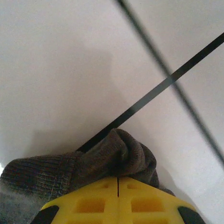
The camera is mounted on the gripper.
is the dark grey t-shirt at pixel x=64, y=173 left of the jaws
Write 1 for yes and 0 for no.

1

